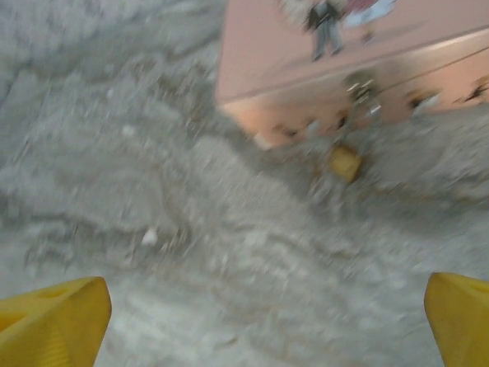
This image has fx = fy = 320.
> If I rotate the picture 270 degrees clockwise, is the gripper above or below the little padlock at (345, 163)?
below
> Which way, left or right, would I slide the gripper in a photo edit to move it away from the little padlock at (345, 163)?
left
